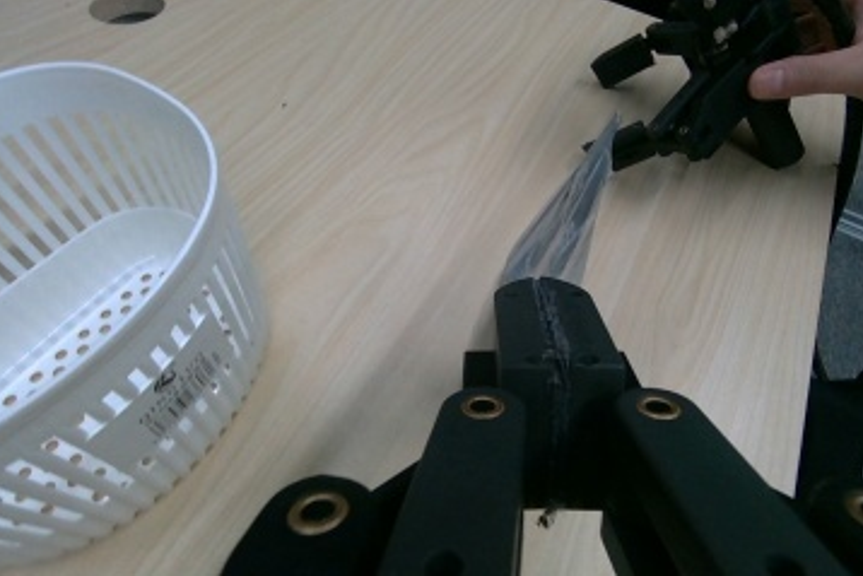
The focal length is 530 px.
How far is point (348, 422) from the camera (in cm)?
23.1
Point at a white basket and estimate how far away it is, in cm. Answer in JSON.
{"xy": [124, 328], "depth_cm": 13.5}
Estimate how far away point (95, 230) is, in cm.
23.6
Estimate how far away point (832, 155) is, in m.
0.383
